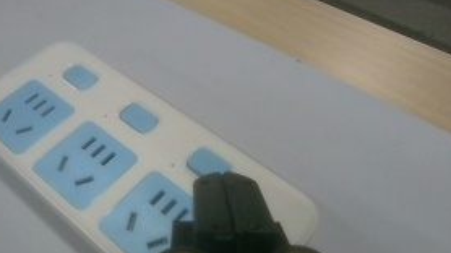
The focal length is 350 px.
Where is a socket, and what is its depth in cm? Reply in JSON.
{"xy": [143, 216], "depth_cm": 14.2}
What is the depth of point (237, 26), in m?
0.28
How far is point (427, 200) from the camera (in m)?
0.18
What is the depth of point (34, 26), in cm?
24.6
